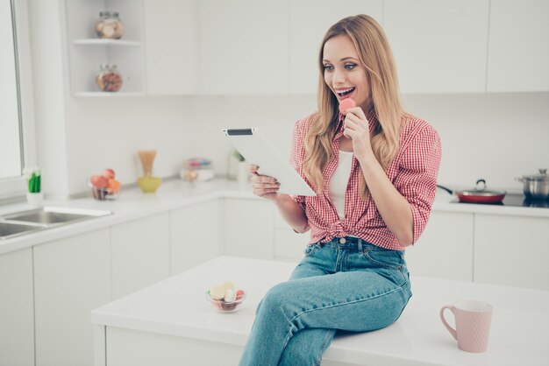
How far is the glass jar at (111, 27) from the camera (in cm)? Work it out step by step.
Opposite edges: (95, 27), (123, 27)
Actual size ≈ 14.8 cm
Size in pixels = 123 - 95 = 28 px
Focal length ≈ 650 px
Depth = focal length * actual size / size in pixels = 650 * 14.8 / 28 = 343.6 cm
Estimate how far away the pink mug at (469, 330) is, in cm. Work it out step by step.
Opposite edges: (439, 316), (492, 316)
Actual size ≈ 11.5 cm
Size in pixels = 492 - 439 = 53 px
Depth = focal length * actual size / size in pixels = 650 * 11.5 / 53 = 141.0 cm
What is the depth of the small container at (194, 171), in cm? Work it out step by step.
Opposite edges: (179, 171), (213, 171)
Actual size ≈ 22.1 cm
Size in pixels = 213 - 179 = 34 px
Depth = focal length * actual size / size in pixels = 650 * 22.1 / 34 = 422.5 cm
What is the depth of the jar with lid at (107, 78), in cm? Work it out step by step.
Opposite edges: (109, 64), (109, 92)
Actual size ≈ 14.2 cm
Size in pixels = 92 - 64 = 28 px
Depth = focal length * actual size / size in pixels = 650 * 14.2 / 28 = 329.6 cm
